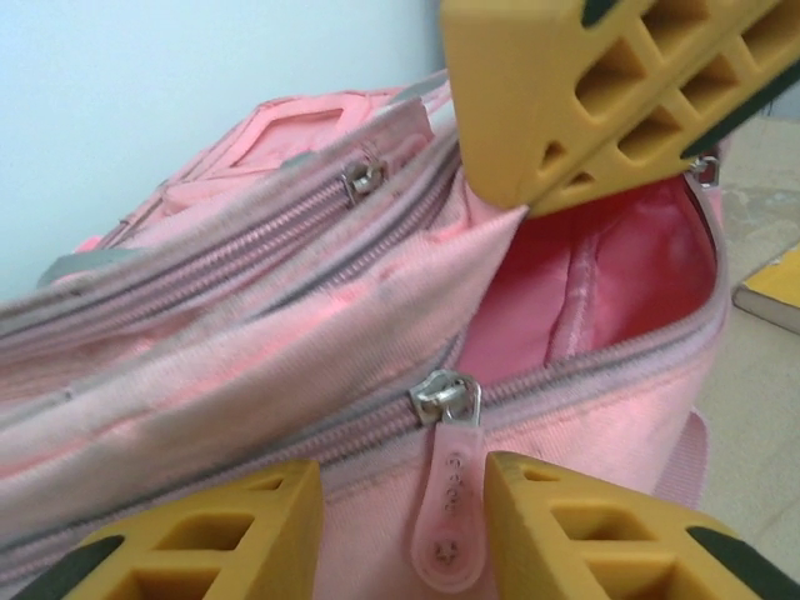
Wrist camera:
After flipping this image so top swaps with bottom, is the yellow book at (768, 294) on the right or left?
A: left B: right

B: right

Would a gripper entering from the left border of the photo reach the yellow book at (768, 294) sooner than one entering from the right border?
A: yes B: no

B: no

